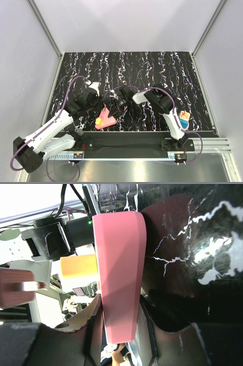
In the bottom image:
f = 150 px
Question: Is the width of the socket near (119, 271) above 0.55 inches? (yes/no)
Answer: Yes.

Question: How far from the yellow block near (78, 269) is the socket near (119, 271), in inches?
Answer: 4

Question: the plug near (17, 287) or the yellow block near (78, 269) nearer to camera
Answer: plug

